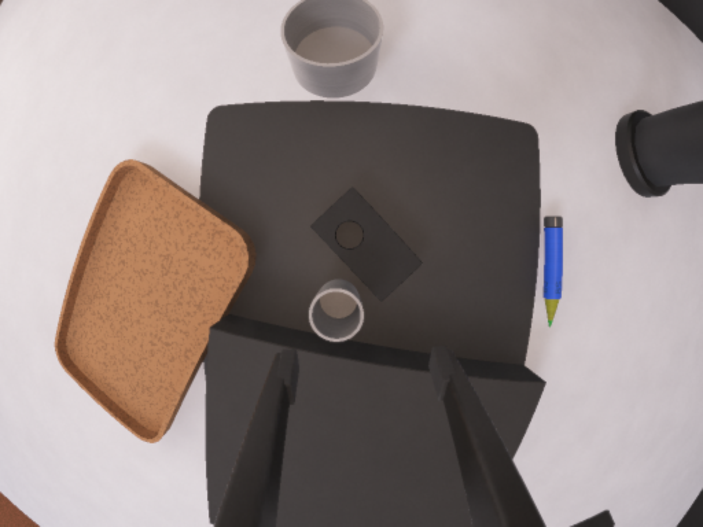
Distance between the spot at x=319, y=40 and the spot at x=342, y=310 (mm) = 210
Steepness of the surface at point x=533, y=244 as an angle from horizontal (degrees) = 1
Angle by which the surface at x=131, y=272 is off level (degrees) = 0
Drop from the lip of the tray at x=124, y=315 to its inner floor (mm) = 14
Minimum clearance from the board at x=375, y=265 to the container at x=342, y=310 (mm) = 7
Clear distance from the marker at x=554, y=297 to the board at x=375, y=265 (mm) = 106
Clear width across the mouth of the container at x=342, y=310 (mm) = 29
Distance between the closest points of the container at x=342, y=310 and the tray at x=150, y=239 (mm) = 51
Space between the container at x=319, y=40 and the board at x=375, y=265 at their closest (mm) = 73
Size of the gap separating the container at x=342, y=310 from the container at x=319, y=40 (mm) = 135
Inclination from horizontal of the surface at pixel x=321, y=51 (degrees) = 0
